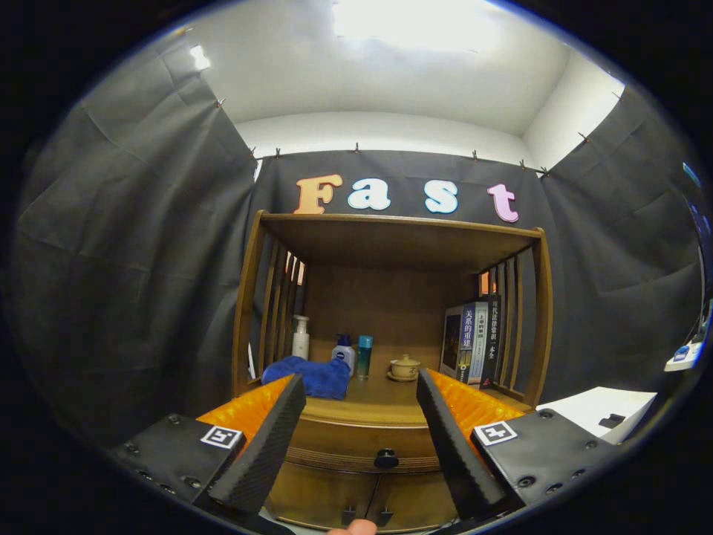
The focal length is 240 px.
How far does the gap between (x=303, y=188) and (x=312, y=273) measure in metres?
0.861

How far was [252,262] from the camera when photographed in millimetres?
428

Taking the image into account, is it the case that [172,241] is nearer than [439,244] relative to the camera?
No

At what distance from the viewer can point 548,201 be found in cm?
124.5

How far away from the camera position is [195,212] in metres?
0.864

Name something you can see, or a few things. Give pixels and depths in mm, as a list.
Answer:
- wooden cabinet (391, 351): 697 mm
- blue cloth (316, 375): 469 mm
- countertop (370, 405): 439 mm
- small blue-capped bottle (344, 351): 637 mm
- white pump bottle (300, 339): 638 mm
- drawer (356, 438): 321 mm

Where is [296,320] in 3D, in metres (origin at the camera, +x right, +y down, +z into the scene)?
(-0.172, 0.174, 0.656)

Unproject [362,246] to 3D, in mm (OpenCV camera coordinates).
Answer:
(13, -57, 557)

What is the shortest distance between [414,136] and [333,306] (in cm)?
185.9

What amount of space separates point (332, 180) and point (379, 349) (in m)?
1.173

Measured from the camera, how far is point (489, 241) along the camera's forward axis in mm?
445

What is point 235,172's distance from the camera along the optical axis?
1.133 meters

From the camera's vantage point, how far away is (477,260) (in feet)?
1.899

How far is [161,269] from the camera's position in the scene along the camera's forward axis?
67.9 centimetres

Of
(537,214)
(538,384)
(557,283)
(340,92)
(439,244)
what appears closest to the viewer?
(538,384)

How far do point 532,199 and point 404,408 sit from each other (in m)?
1.675

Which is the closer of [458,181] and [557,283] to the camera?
[557,283]

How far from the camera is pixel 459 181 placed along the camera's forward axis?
1.360 m
